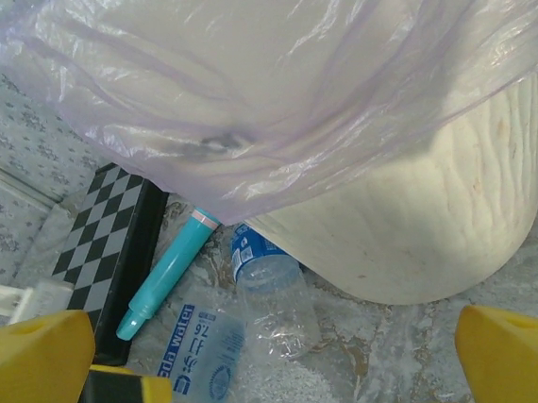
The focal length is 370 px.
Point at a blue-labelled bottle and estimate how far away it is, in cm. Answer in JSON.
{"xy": [283, 330], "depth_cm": 31.7}
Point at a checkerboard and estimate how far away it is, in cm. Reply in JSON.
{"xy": [105, 260], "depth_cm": 50.5}
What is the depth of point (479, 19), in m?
0.109
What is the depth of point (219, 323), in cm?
32.8
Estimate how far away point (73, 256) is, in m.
0.562
